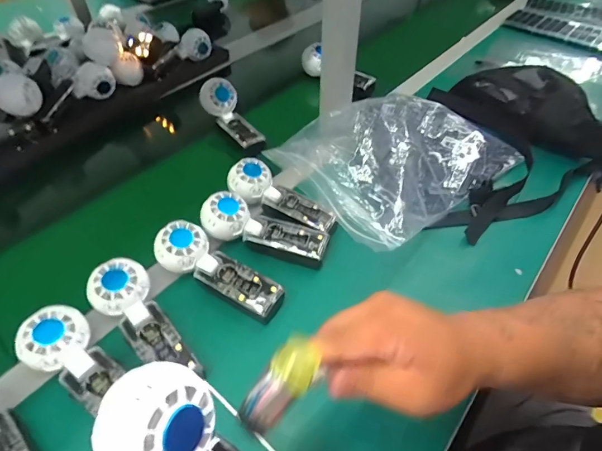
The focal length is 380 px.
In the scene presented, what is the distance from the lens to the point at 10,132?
0.624 meters

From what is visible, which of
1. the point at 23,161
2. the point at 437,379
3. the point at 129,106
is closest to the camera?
the point at 437,379

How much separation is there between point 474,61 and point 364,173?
21.43 inches

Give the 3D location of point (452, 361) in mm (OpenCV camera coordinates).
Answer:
(100, 90, 253)

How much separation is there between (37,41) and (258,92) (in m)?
0.518

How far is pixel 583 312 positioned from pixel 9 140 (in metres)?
0.816

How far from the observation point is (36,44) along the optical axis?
88.5cm

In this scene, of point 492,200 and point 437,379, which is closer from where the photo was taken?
point 437,379

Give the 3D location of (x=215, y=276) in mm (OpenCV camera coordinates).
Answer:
(-102, 61, 458)

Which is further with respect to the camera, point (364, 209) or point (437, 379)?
point (364, 209)

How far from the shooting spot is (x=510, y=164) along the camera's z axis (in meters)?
0.625

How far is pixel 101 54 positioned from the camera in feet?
2.362

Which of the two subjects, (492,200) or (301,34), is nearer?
(492,200)

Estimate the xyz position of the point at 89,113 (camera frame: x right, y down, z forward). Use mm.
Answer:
(-413, -218, 743)

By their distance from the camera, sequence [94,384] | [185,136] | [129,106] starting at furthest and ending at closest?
[185,136], [129,106], [94,384]

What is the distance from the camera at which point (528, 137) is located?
646mm

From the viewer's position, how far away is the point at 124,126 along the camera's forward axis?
81.3cm

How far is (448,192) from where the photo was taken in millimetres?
558

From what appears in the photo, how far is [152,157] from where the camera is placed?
89.7 cm

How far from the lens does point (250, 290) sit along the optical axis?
0.447 meters

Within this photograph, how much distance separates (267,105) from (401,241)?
65.2 centimetres

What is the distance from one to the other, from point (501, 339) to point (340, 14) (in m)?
0.404

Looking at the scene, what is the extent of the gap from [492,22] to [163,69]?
2.840 ft
